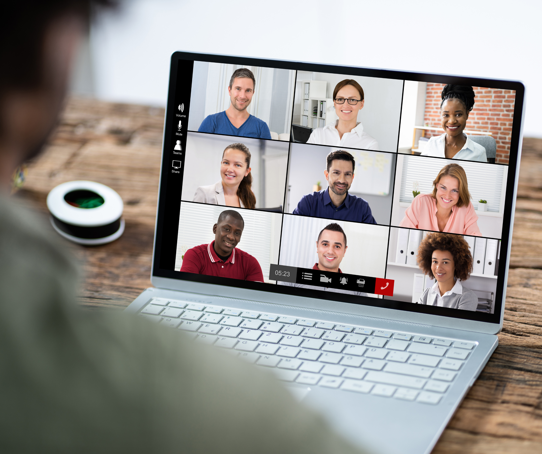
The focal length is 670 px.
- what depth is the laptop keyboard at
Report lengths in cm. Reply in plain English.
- 59.1 centimetres, roughly.
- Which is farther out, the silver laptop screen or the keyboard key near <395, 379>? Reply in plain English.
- The silver laptop screen is the farther one.
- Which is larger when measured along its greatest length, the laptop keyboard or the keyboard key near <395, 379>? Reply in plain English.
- The laptop keyboard is physically larger.
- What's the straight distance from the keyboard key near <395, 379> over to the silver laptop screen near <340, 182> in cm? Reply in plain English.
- About 19.4 centimetres apart.
